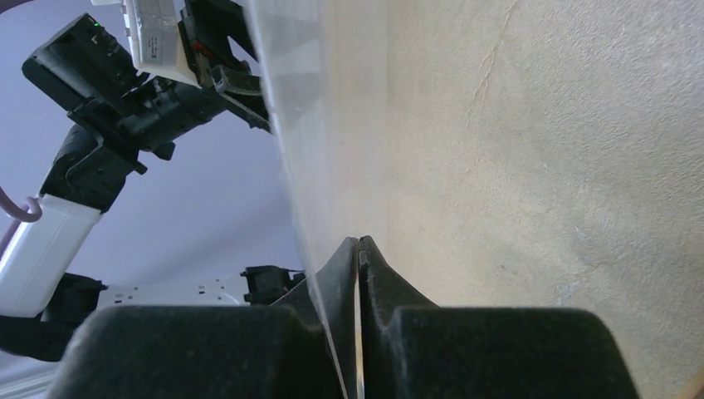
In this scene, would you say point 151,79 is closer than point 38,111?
Yes

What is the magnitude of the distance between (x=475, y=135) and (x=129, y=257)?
827 millimetres

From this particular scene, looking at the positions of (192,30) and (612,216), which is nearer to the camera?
(612,216)

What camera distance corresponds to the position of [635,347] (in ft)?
0.39

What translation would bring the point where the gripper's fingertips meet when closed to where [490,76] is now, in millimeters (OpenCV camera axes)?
(59, -71, 7)

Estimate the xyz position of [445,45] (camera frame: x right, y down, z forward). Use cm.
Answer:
(4.4, -8.1, 18.2)

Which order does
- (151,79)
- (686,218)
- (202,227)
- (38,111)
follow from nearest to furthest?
(686,218) → (151,79) → (38,111) → (202,227)

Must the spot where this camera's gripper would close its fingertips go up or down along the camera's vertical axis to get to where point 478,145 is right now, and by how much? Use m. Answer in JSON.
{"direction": "up", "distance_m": 0.044}

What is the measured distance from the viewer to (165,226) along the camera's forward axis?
0.78 meters

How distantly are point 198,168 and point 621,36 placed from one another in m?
0.77

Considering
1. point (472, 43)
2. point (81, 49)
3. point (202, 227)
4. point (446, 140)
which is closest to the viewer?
point (472, 43)

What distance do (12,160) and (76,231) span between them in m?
0.43

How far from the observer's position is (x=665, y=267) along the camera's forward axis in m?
0.10

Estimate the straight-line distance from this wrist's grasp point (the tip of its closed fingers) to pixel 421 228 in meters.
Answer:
0.12

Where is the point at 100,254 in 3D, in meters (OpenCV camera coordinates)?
(-0.544, 0.103, 0.750)

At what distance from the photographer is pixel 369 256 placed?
0.12 m

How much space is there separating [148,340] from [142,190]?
2.683ft

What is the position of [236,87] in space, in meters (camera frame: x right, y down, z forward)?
(-0.097, -0.093, 0.284)

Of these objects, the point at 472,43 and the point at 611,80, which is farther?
the point at 472,43

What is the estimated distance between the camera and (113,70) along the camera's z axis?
301 millimetres

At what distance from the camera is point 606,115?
111 millimetres

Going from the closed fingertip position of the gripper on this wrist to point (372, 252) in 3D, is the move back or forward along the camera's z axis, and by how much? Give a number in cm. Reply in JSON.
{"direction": "back", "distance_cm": 2.9}

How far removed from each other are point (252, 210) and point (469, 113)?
2.361 feet

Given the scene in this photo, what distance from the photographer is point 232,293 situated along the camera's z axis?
1.806 feet

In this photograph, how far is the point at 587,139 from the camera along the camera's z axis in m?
0.12

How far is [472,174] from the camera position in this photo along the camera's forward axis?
18.5cm

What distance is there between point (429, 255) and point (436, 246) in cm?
1.5
